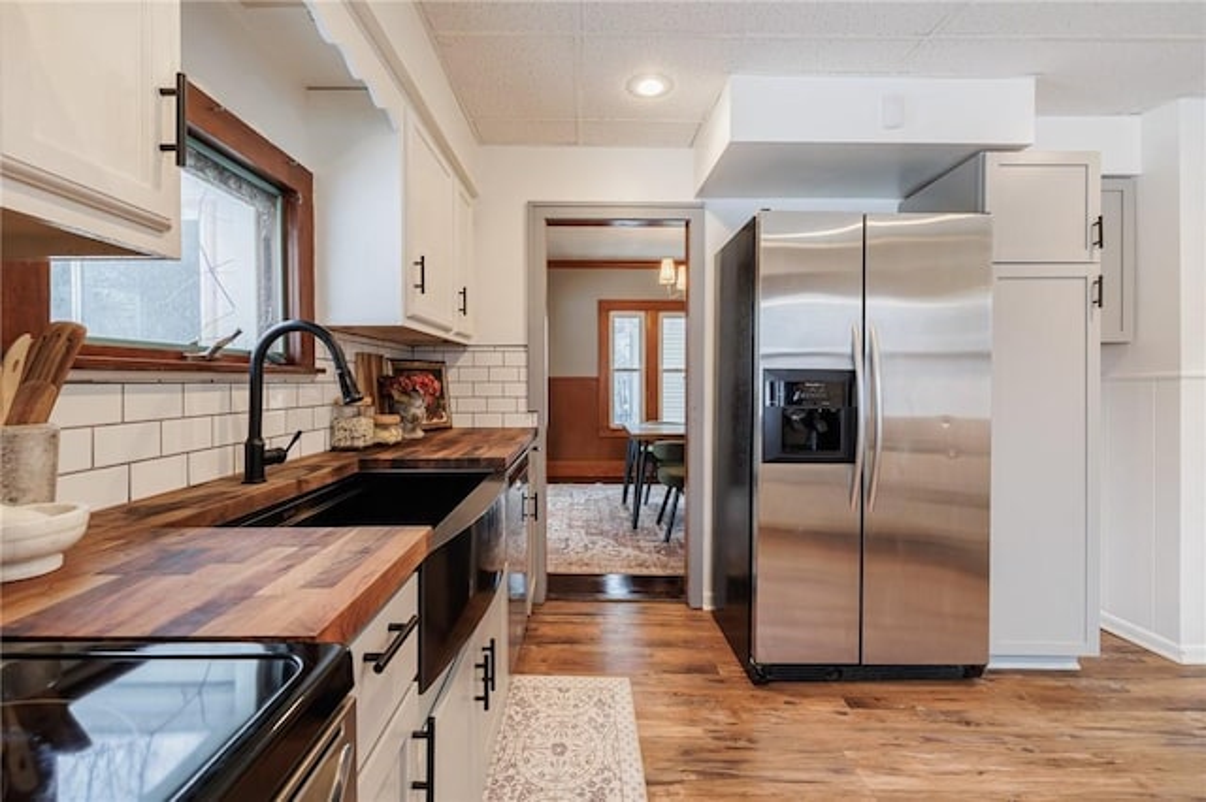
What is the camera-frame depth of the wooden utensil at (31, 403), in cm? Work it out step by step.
Opposite edges: (2, 424), (60, 385)
Actual size across the line of sight ≈ 9.9 cm
Size in pixels = √((60 - 2)² + (424 - 385)²) = 70 px
Focal length ≈ 590 px
Distance = focal length × actual size / size in pixels = 590 × 9.9 / 70 = 83.4 cm
